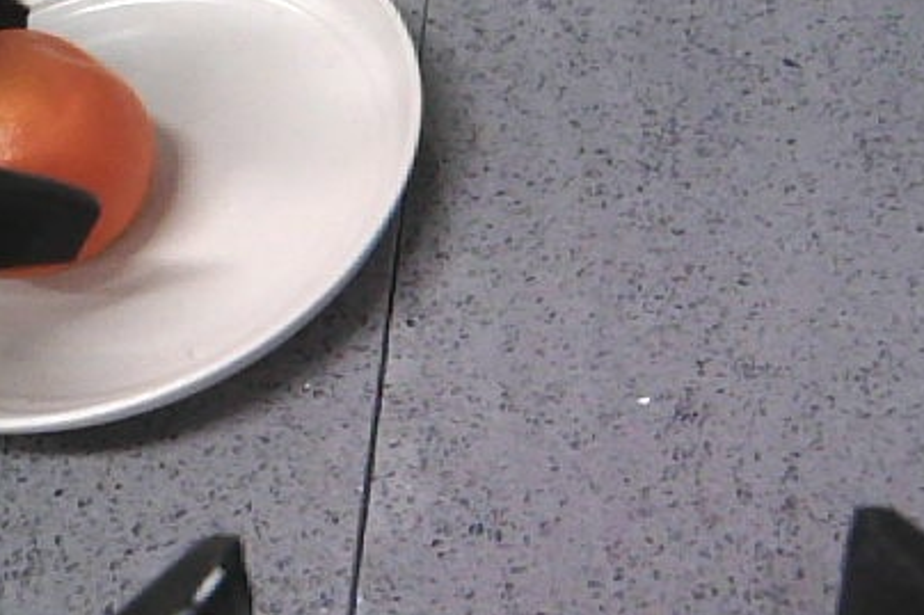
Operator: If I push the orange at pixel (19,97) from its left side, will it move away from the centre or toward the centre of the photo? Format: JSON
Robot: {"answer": "toward the centre"}
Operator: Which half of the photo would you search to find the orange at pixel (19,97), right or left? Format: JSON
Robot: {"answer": "left"}
